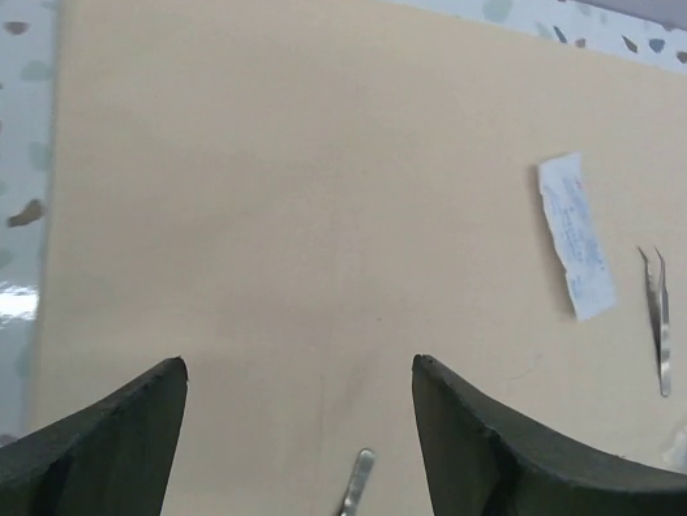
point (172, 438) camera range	130 millimeters.
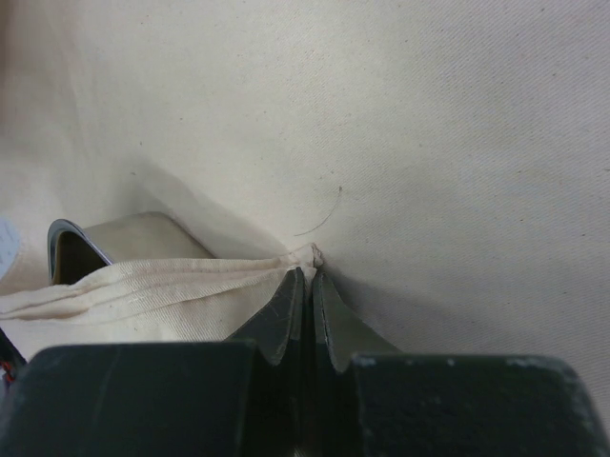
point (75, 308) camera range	161 millimeters.
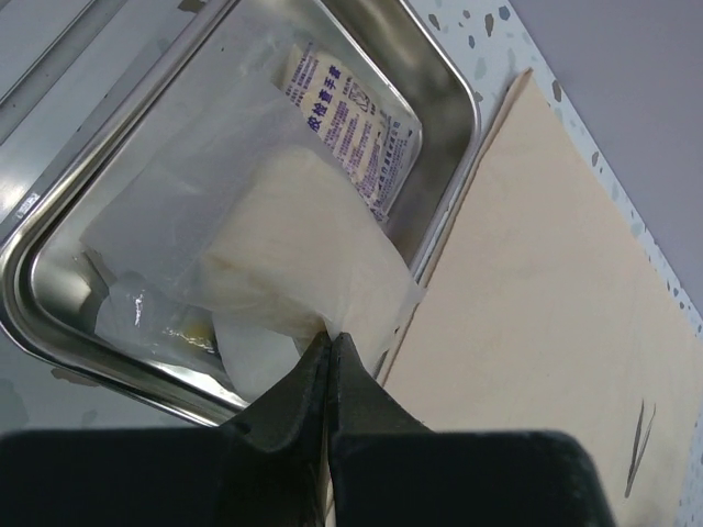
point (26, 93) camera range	175 millimeters.
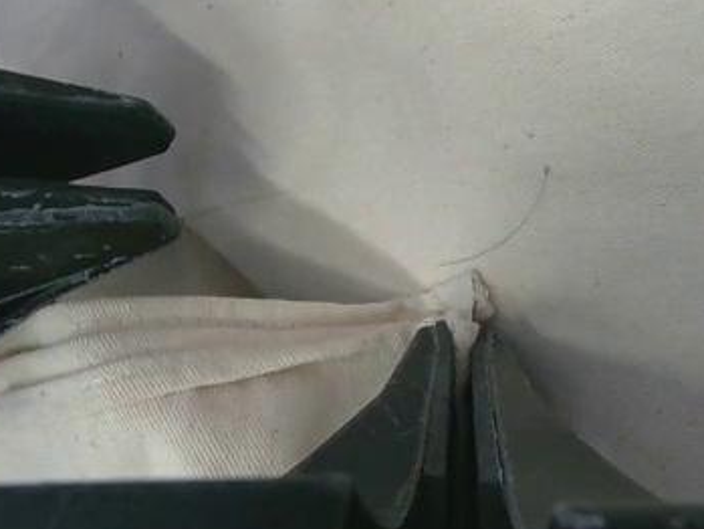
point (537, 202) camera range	128 millimeters.
